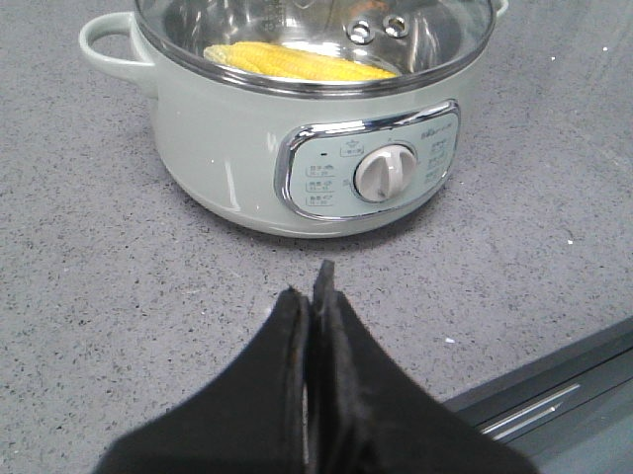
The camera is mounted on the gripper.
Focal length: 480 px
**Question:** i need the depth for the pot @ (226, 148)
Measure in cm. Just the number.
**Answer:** 28.8

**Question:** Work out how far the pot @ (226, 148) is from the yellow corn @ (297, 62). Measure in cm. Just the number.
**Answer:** 10.3

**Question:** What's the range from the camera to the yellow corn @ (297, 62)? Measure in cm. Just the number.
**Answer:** 35.1

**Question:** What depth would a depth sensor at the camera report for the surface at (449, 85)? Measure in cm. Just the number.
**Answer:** 28.4

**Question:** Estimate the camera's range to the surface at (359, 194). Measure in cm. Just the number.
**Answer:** 29.3

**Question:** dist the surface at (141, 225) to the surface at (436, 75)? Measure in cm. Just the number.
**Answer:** 23.2

